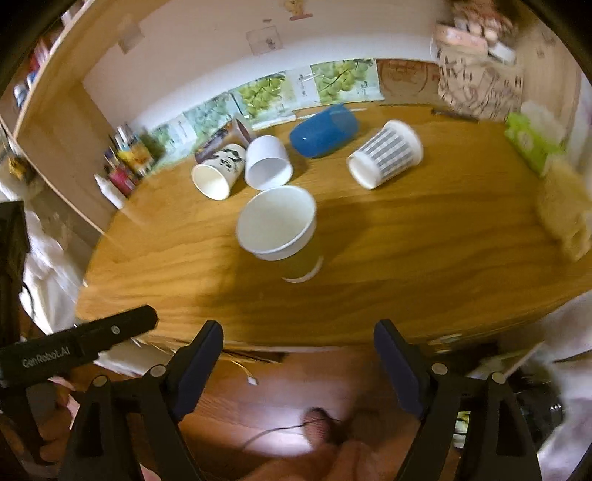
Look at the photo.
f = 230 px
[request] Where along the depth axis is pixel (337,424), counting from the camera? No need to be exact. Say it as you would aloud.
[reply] seventy-three centimetres
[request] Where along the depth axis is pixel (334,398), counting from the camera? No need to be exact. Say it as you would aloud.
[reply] seventy-nine centimetres
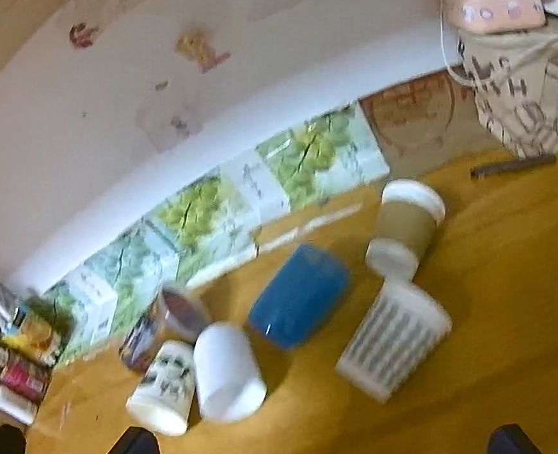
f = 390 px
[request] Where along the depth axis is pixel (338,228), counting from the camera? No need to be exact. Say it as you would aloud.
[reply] fifty-one centimetres
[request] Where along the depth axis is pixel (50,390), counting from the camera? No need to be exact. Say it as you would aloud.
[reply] sixty-three centimetres
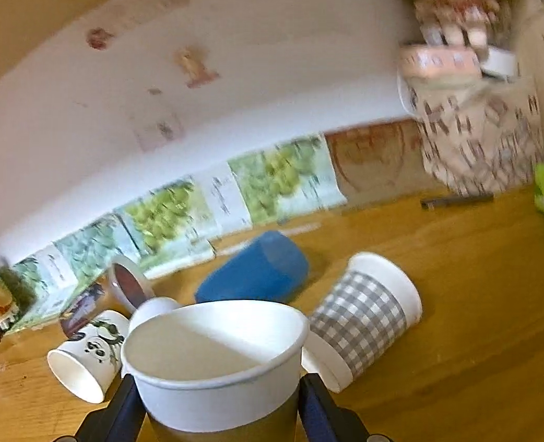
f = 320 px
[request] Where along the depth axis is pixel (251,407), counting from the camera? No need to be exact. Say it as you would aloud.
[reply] eight centimetres
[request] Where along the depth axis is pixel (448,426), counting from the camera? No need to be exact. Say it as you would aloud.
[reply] sixteen centimetres
